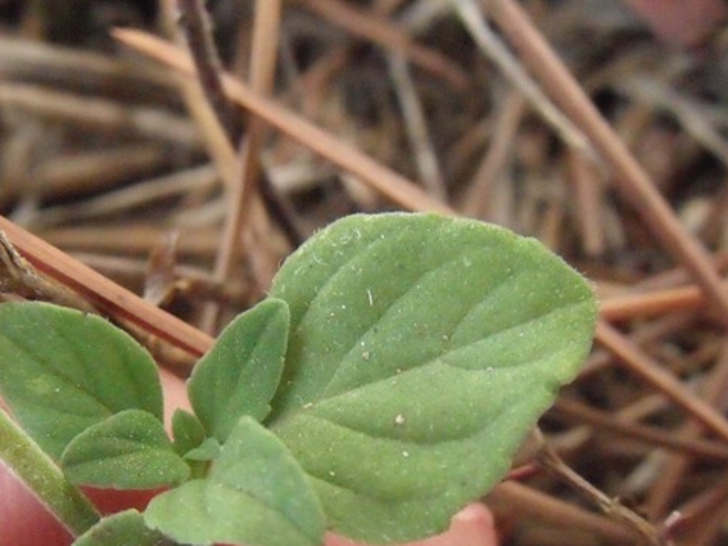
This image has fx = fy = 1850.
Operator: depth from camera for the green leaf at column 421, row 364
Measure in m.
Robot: Approx. 0.106m
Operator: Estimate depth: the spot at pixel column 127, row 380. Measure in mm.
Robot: Approx. 111mm
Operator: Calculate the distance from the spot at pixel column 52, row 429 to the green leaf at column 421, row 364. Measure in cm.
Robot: Approx. 2.2cm
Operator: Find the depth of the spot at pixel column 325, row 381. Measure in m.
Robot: Approx. 0.109m
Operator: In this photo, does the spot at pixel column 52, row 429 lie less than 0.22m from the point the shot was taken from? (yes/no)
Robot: Yes
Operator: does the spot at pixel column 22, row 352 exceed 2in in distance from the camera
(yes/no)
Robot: Yes
